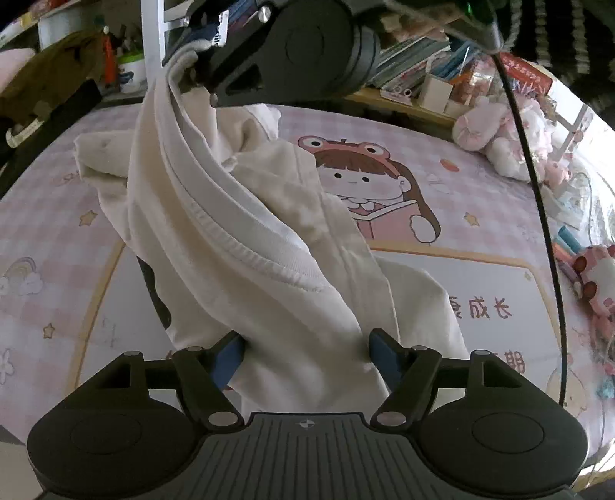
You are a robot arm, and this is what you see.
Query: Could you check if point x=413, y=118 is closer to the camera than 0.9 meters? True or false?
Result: true
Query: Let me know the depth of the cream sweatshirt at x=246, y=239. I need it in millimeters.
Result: About 121 millimeters.
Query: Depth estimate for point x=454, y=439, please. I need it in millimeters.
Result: Around 47 millimeters.
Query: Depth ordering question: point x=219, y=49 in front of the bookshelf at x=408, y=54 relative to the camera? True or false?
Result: true
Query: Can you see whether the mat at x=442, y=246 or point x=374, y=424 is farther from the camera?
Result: Farther: the mat at x=442, y=246
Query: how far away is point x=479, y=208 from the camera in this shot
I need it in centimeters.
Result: The depth is 37.4 centimeters.
